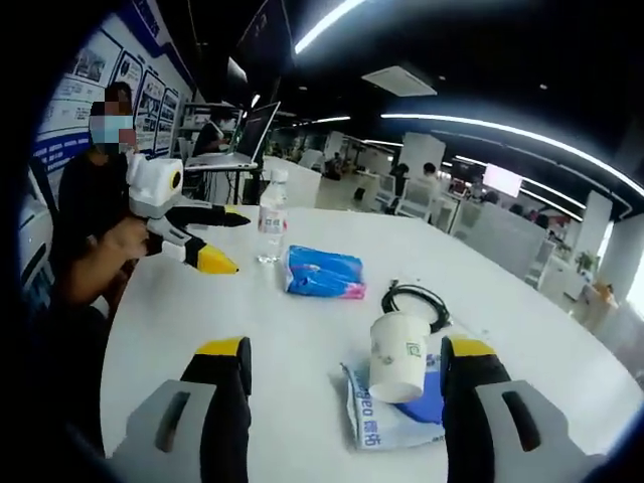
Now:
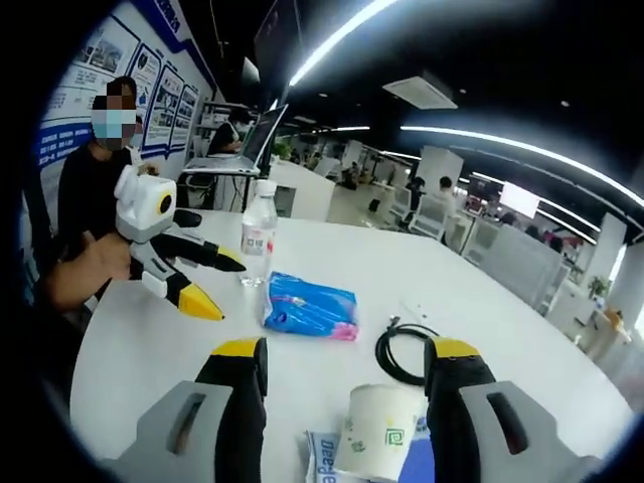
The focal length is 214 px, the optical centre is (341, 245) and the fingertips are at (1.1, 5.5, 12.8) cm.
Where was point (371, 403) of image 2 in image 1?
[392, 325]
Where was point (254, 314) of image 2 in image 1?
[275, 284]
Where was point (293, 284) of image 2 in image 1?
[308, 253]
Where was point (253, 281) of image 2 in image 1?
[270, 258]
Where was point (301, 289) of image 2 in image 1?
[315, 257]
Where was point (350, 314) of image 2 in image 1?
[359, 275]
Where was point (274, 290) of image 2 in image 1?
[292, 260]
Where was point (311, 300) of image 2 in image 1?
[325, 266]
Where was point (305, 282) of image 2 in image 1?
[318, 251]
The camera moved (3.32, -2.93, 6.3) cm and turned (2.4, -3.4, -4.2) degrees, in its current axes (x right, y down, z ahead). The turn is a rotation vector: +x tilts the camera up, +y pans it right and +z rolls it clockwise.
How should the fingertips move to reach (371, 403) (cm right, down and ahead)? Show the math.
In image 1: (392, 325)
Lens distortion: too large to triangulate
Depth ≈ 13.6 cm
Right of the camera ≈ 2.4 cm
Down from the camera ≈ 12.7 cm
From the fingertips = (right, down, depth) - fingertips = (2.4, 12.7, 13.6) - (1.1, 5.5, 12.8) = (1.3, 7.2, 0.8) cm
Between the fingers? no
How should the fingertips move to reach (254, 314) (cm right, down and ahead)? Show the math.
In image 1: (275, 284)
Lens distortion: too large to triangulate
Depth ≈ 28.6 cm
Right of the camera ≈ -12.9 cm
Down from the camera ≈ 10.2 cm
From the fingertips = (right, down, depth) - fingertips = (-12.9, 10.2, 28.6) - (1.1, 5.5, 12.8) = (-14.0, 4.7, 15.8) cm
Between the fingers? no
